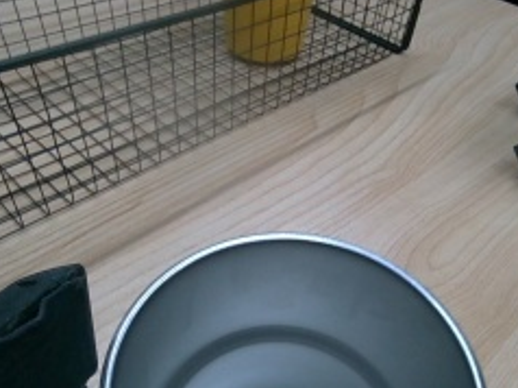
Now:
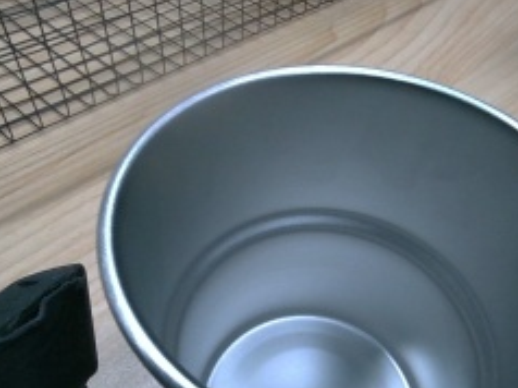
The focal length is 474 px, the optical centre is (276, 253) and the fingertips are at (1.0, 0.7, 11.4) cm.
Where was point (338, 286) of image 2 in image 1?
[299, 380]
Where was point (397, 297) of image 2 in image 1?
out of view
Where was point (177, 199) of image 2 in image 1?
[161, 335]
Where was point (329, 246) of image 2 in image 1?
[290, 351]
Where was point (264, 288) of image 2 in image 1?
[236, 381]
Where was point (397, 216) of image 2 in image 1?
[342, 336]
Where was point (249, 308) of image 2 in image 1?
out of view
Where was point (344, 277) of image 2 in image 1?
[304, 375]
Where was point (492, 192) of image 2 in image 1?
[411, 334]
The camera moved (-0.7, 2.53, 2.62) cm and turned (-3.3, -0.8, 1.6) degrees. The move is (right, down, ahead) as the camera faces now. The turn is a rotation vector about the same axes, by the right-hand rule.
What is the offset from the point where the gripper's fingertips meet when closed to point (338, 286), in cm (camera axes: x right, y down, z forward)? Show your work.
In image 1: (299, 380)
Lens distortion: small
Without the rotation = (299, 380) rotated by (3.3, 0.8, -1.6) degrees = (308, 350)
Parallax in y = 350 - 286 = 64 px
Pixels from centre = 350 - 253 = 97 px
Depth = (focal length * move down - pixels from centre * move ahead) / parallax = (474 * 2.53 - 97 * 2.62) / 64 = (1199.22 - 254.14) / 64 = 945.08 / 64 = 14.8 cm
Right of the camera = (x - centre x) * depth / focal length = (338 - 276) * 14.8 / 474 = 1.9 cm
Down from the camera = (y - centre y) * depth / focal length = (286 - 253) * 14.8 / 474 = 1.0 cm
From the fingertips = (right, down, depth) - fingertips = (1.9, 1.0, 14.8) - (1.0, 0.7, 11.4) = (0.9, 0.3, 3.4) cm
Between the fingers? no
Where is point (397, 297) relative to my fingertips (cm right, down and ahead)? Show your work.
In image 1: out of view, so can't triangulate
Depth by eye: about 13.2 cm
Right of the camera = (x - centre x) * depth / focal length = (397 - 276) * 13.2 / 474 = 3.4 cm
Down from the camera = (y - centre y) * depth / focal length = (297 - 253) * 13.2 / 474 = 1.2 cm
From the fingertips = (right, down, depth) - fingertips = (3.4, 1.2, 13.2) - (1.0, 0.7, 11.4) = (2.4, 0.5, 1.8) cm
Between the fingers? no
